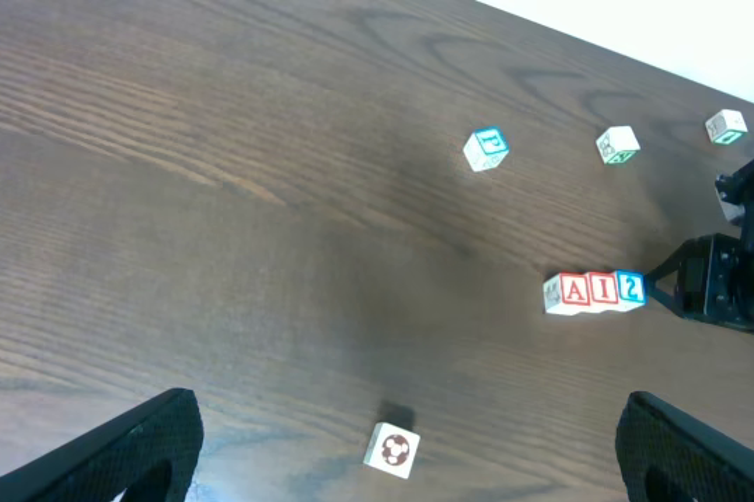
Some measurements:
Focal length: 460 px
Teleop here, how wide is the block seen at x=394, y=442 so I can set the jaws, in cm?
3.3 centimeters
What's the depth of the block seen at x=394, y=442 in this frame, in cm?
32.8 centimeters
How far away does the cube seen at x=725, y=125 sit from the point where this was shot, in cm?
55.7 centimeters
